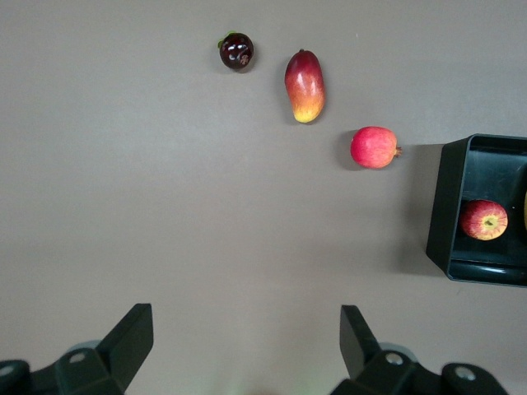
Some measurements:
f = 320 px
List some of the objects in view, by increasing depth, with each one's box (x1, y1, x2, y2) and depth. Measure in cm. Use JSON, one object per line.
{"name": "red apple", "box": [350, 126, 402, 169], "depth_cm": 54.0}
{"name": "red apple", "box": [284, 49, 325, 123], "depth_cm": 54.5}
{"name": "red apple", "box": [459, 199, 508, 240], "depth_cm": 54.7}
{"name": "black plastic bin", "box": [427, 134, 527, 286], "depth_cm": 59.9}

